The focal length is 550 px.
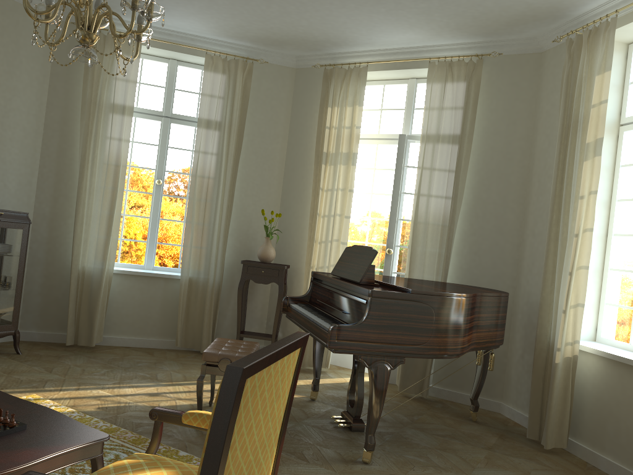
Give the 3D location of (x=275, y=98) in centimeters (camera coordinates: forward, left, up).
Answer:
(661, 50, 167)

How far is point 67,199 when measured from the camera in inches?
237

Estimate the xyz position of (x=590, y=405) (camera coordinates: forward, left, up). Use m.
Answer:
(4.22, -2.11, -1.29)

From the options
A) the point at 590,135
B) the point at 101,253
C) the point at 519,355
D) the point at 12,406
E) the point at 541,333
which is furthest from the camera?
the point at 101,253

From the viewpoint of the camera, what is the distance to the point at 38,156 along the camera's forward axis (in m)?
5.92

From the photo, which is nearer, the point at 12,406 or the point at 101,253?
the point at 12,406

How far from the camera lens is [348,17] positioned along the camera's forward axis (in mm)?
5255

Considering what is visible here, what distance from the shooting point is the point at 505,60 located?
17.9 ft

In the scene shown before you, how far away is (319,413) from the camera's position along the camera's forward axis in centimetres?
459

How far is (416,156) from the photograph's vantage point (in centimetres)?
594

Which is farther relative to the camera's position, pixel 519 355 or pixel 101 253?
pixel 101 253

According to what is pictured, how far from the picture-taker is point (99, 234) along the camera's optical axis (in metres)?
5.88

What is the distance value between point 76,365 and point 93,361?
0.23 m

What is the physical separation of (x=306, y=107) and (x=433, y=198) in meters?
2.02

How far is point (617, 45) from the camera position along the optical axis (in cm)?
463

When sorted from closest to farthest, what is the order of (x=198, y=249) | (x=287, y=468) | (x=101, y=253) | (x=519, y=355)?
(x=287, y=468) → (x=519, y=355) → (x=101, y=253) → (x=198, y=249)

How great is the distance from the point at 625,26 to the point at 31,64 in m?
5.62

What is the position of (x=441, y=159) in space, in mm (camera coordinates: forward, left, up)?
(5533, -1263, 789)

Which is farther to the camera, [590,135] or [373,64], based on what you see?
[373,64]

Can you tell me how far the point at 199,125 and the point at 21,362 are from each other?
9.91 ft

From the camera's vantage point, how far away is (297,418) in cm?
440

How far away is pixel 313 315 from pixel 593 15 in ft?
11.2

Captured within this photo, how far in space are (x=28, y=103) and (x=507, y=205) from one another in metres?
5.03
